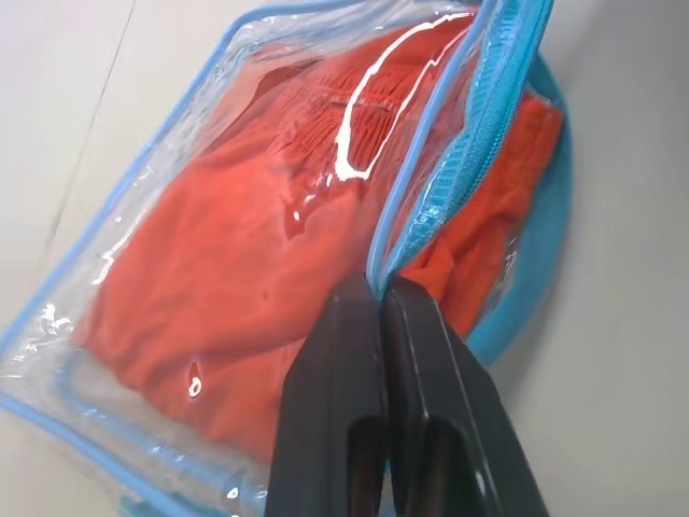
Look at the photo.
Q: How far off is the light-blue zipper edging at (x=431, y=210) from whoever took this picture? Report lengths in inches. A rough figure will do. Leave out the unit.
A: 4
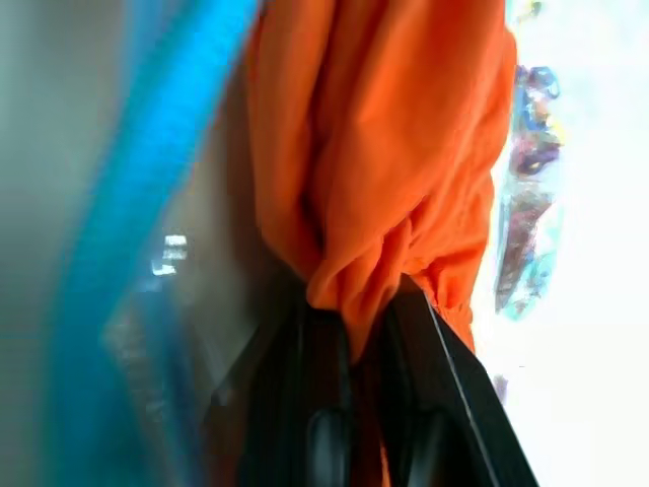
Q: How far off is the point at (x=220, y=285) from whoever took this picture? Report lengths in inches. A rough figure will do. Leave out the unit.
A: 3
